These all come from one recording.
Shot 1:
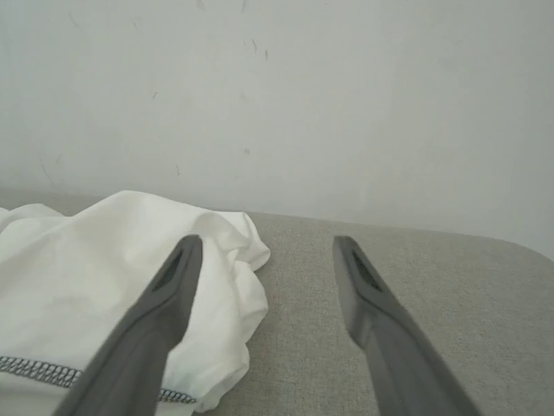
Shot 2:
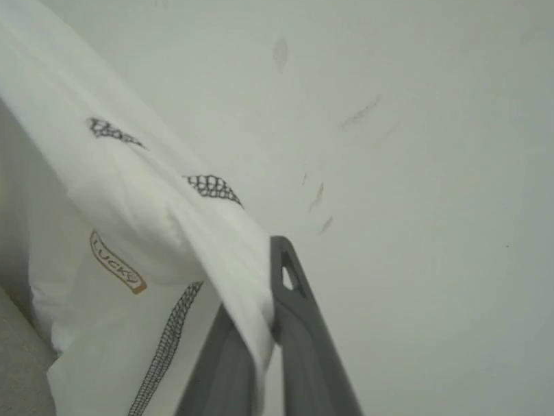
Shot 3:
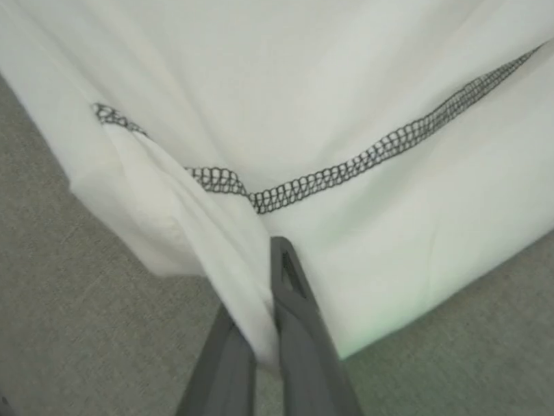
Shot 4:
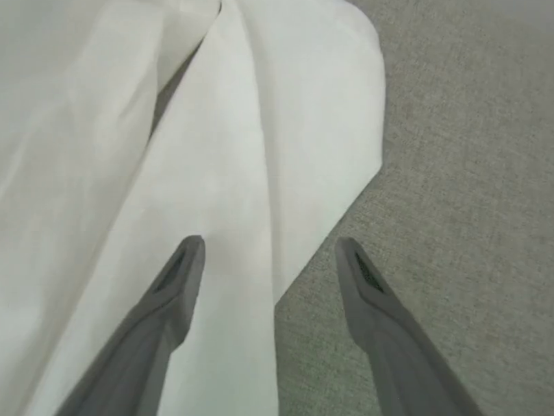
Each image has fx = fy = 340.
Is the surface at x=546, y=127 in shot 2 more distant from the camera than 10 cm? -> Yep.
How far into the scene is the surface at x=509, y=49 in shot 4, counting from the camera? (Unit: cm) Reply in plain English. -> I'd estimate 16.2 cm.
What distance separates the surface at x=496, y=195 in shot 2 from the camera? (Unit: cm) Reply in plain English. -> Roughly 20.8 cm.
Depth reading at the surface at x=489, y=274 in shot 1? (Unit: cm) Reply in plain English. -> I'd estimate 38.0 cm.
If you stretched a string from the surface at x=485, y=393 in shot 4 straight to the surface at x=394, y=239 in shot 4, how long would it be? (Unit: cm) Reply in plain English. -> Roughly 5.9 cm in a straight line.
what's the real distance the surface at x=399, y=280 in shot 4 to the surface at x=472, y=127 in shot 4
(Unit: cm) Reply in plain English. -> Straight line: 7.5 cm.
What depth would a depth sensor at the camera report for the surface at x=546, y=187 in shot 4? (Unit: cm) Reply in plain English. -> Roughly 13.6 cm from the viewpoint.
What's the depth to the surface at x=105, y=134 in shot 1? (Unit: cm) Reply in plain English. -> The surface at x=105, y=134 in shot 1 sits about 60.7 cm away.
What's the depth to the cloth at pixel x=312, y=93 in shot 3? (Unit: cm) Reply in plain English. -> It's about 14.9 cm away.
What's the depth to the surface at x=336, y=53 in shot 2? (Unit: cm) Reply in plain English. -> It's about 24.0 cm away.
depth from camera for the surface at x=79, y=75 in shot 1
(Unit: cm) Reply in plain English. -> Depth: 57.7 cm.
